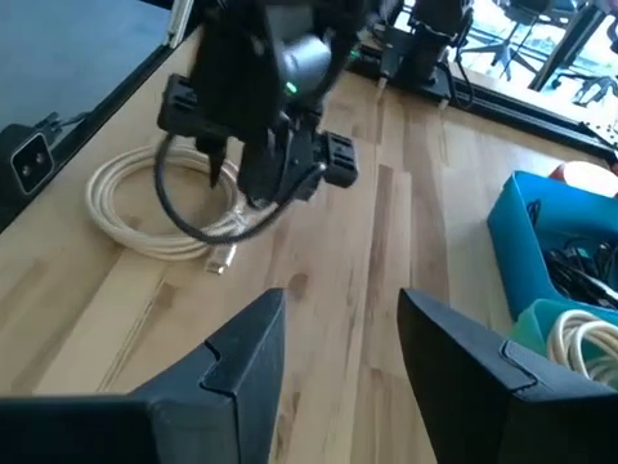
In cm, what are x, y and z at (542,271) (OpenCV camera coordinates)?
(21.9, 3.7, 38.9)

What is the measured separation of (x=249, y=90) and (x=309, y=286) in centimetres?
20.1

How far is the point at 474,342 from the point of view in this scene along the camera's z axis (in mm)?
74

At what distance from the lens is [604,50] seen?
116.08 inches

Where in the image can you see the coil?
(166, 193)

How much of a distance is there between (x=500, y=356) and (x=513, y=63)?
354.1cm

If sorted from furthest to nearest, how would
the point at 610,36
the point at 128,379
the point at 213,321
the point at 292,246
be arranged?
1. the point at 610,36
2. the point at 292,246
3. the point at 213,321
4. the point at 128,379

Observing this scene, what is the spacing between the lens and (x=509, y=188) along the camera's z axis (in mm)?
483

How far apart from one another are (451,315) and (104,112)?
0.490 meters

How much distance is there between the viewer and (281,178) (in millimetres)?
316

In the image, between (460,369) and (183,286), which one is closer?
(460,369)

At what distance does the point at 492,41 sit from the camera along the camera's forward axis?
119.20 inches

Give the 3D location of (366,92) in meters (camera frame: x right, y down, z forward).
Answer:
(0.091, -0.222, 0.660)

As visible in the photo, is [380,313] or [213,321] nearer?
[213,321]

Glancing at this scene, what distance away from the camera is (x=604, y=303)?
431mm

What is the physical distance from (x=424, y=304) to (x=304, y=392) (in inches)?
10.14

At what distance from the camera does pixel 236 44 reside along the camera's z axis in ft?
0.774

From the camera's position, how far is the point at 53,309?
0.314 m
